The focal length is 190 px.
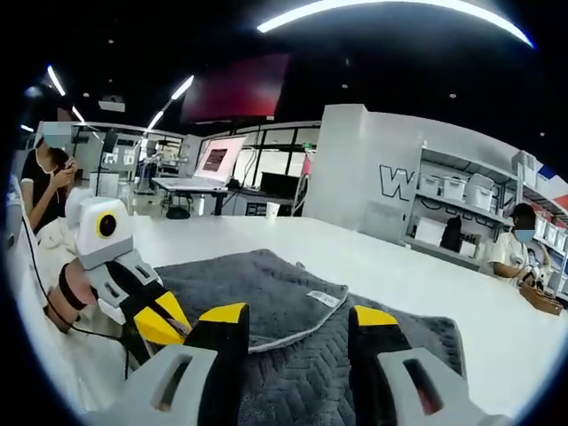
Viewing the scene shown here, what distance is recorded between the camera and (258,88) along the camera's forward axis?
60.2 cm

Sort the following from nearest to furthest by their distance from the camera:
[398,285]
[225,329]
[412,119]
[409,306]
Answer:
[225,329] < [409,306] < [398,285] < [412,119]

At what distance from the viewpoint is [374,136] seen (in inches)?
100.99

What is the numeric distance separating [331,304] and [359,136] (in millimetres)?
2821

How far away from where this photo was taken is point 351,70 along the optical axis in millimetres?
1859

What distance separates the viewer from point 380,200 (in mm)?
2599

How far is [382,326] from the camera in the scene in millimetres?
75

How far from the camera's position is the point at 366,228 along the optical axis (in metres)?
2.062

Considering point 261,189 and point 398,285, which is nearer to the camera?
point 398,285

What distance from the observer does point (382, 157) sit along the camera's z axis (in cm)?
252.7

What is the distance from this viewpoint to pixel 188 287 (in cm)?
23.5

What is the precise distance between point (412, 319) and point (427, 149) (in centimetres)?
222.4

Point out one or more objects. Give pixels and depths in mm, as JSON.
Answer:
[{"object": "small white label", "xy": [322, 299], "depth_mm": 290}]

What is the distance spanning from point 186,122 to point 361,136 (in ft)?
8.297

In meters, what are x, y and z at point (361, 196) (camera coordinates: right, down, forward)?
(0.983, -0.377, 2.605)

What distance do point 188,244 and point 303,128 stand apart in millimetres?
4113

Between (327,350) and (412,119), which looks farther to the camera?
(412,119)

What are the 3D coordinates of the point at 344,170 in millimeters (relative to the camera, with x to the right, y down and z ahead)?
(759, -777, 2685)
